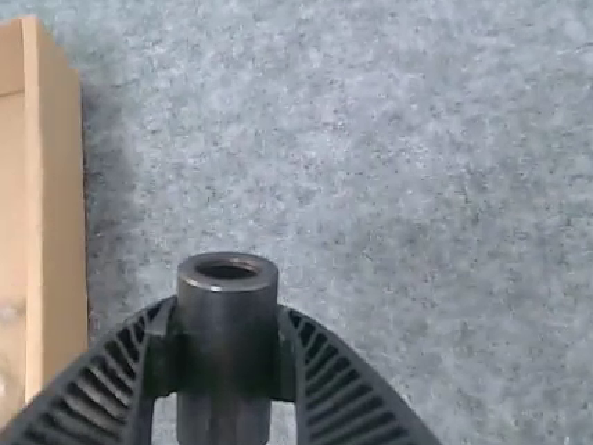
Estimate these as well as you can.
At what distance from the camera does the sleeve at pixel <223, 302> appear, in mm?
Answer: Depth: 106 mm.
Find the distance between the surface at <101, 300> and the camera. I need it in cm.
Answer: The camera is 22.7 cm from the surface at <101, 300>.
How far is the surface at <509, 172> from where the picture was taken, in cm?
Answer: Its depth is about 22.9 cm.
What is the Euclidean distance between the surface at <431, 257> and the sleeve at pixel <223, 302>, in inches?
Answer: I'd say 4.9 in.
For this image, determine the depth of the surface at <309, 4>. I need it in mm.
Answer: Somewhere near 277 mm.
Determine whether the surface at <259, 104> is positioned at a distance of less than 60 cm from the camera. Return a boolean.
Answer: true
